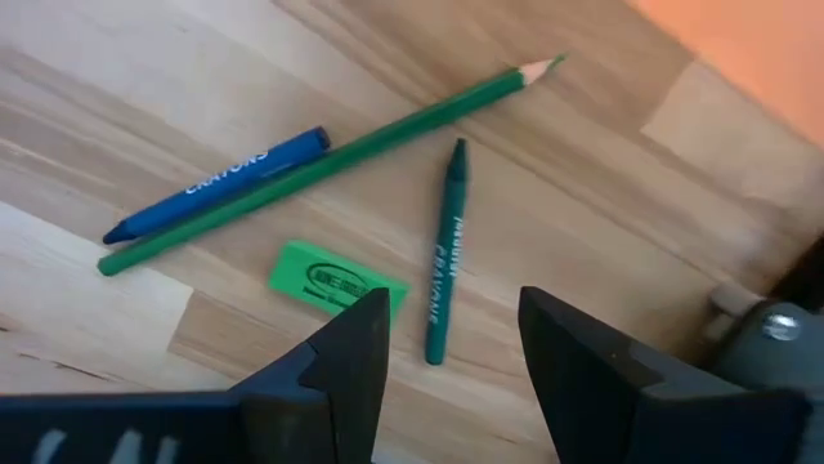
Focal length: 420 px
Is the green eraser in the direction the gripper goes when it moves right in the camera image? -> no
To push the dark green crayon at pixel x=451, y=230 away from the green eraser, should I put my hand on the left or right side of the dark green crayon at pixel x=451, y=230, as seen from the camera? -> left
